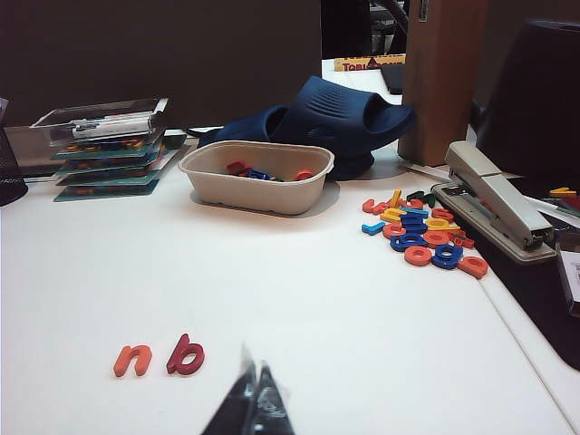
[request] If you stretched a string from the spot at (481, 337) straight to the spot at (518, 138), how long would it be?
a) 31.8 centimeters b) 17.4 centimeters
[reply] a
[request] Looking at this photo, what's the depth of the spot at (518, 138)?
a) 51.4 centimeters b) 14.3 centimeters c) 27.1 centimeters d) 7.6 centimeters
[reply] a
[request] How far apart are the spot at (286, 322) and the spot at (68, 139) in real space, point to point?
a) 45.1 centimeters b) 23.3 centimeters
[reply] a
[request] Need depth of the spot at (442, 33) from the camera.
a) 10.0 centimeters b) 21.8 centimeters c) 47.9 centimeters d) 104.9 centimeters
[reply] c
[request] Tell me the distance between the camera and the spot at (481, 337).
a) 4.8 centimeters b) 16.2 centimeters c) 29.7 centimeters d) 8.8 centimeters
[reply] c
[request] For this image, determine the depth of the spot at (68, 139).
a) 30.0 centimeters b) 58.5 centimeters c) 15.3 centimeters
[reply] b
[request] What's the range from the camera to the spot at (233, 59)?
a) 33.3 centimeters b) 66.0 centimeters
[reply] b
